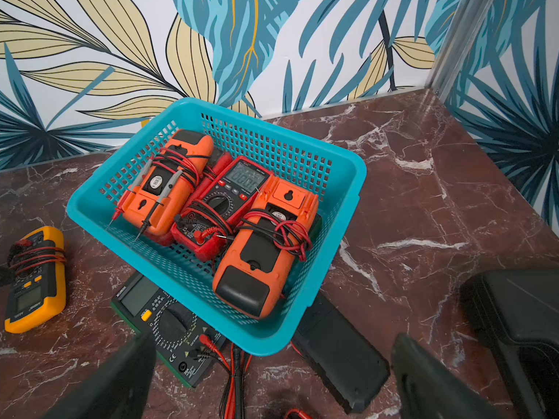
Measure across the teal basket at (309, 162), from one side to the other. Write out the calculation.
Physical size ≈ 26.5 cm
Edge pixels: (164, 290), (285, 128)
Apparent size = √((285 − 164)² + (290 − 128)²) = 202 px
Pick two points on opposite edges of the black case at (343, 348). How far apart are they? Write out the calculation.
Physical size ≈ 6.5 cm
Edge pixels: (317, 374), (360, 333)
Apparent size = √((360 − 317)² + (374 − 333)²) = 59 px
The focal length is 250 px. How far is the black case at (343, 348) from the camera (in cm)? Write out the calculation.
Distance = focal length × physical size / apparent size = 250 × 6.5 / 59 = 27.5 cm
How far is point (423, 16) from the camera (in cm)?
48.2
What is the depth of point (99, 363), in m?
0.329
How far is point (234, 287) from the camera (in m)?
0.275
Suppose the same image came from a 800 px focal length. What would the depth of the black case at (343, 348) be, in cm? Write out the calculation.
Distance = focal length × physical size / apparent size = 800 × 6.5 / 59 = 88.1 cm
